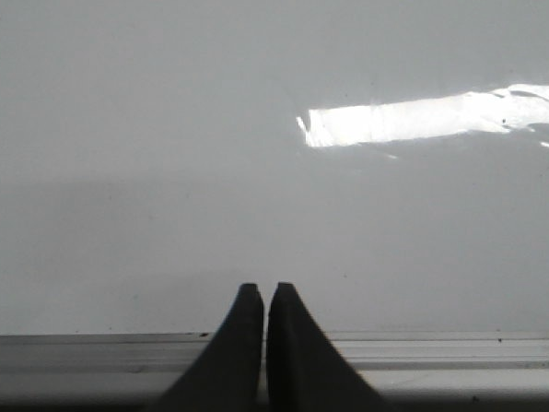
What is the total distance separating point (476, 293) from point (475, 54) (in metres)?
0.085

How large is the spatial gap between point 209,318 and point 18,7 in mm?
141

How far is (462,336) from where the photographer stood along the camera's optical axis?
0.148 meters

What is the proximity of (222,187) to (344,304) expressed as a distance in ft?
0.193

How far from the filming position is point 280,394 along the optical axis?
0.084 m

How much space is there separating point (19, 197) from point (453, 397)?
0.156 m

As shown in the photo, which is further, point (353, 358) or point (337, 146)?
point (337, 146)

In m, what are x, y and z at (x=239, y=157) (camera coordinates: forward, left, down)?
(0.165, 0.013, -0.018)

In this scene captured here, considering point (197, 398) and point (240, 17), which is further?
point (240, 17)

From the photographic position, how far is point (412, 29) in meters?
0.167

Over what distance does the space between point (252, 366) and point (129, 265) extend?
9.5cm

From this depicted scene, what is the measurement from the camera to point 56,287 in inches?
6.24

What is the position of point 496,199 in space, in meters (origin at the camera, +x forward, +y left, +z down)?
(0.161, -0.077, -0.002)

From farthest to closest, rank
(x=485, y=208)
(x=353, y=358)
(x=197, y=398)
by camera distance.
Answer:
(x=485, y=208), (x=353, y=358), (x=197, y=398)

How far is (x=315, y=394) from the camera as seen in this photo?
7.0 centimetres

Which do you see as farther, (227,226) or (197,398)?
(227,226)

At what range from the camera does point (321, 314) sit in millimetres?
155

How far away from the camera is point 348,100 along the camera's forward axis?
6.52 inches

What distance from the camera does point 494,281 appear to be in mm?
157

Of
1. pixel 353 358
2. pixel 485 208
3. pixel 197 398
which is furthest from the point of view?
pixel 485 208

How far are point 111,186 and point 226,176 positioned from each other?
1.65 inches

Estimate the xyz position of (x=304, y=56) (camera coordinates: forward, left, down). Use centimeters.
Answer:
(16.6, -1.1, -5.5)

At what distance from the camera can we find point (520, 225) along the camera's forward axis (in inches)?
6.30
